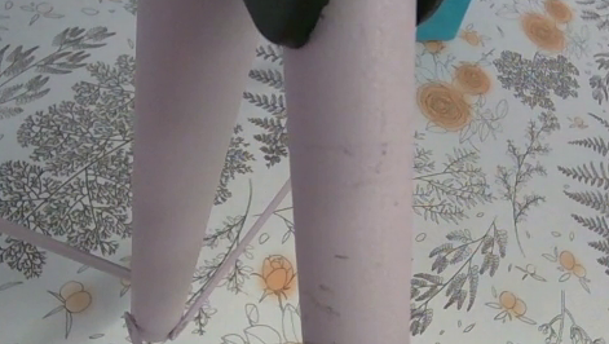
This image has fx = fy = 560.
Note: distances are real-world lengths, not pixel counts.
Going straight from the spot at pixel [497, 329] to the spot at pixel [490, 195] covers 87 millimetres.
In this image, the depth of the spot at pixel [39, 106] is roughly 300 millimetres.
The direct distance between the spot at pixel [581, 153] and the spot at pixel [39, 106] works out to 350 millimetres.
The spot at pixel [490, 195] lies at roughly 348 millimetres from the camera.
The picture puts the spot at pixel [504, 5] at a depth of 459 millimetres.
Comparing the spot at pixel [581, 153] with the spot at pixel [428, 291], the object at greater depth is the spot at pixel [581, 153].
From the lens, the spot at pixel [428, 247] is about 317 millimetres away.
